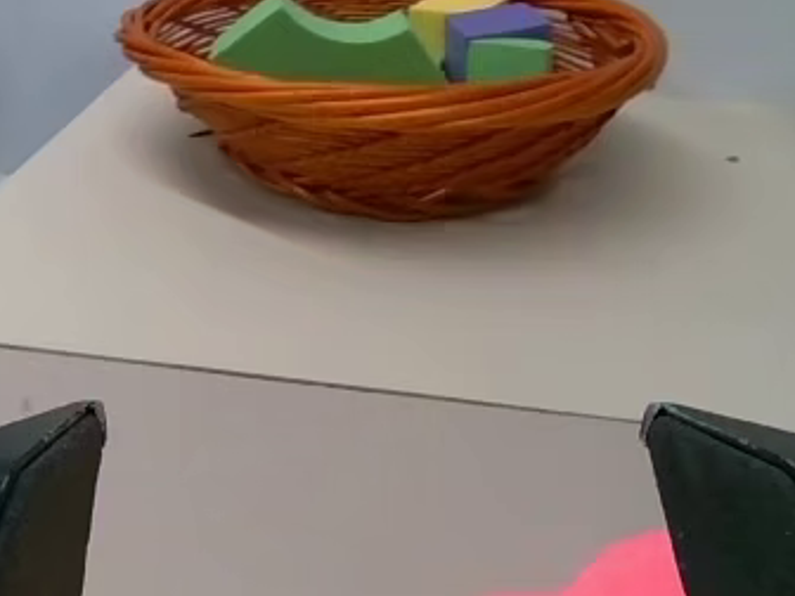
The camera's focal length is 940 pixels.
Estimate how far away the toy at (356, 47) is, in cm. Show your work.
Actual size ≈ 10.6 cm
Edge pixels: (230, 26), (435, 61)
Apparent size = √((435 - 230)² + (61 - 26)²) = 208 px
Depth = focal length × actual size / apparent size = 940 × 10.6 / 208 = 47.9 cm
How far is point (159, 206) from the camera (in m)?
0.466
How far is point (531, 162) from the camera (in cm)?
42.5
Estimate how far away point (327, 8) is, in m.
0.579
